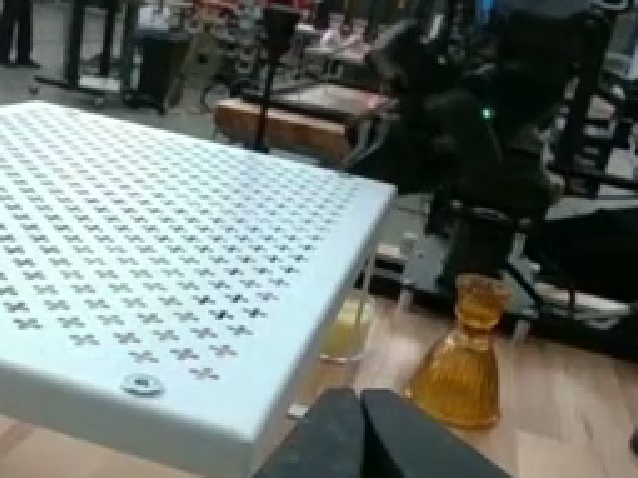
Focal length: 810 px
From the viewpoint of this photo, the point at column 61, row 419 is 178 mm away.
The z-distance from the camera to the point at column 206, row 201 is 349 mm.
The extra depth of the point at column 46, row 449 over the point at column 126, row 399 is 238 mm.
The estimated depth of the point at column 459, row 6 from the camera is 583 mm.
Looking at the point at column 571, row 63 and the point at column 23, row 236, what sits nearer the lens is the point at column 23, row 236.
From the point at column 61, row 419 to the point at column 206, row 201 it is 180 mm.
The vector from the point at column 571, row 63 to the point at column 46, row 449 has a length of 432 mm.
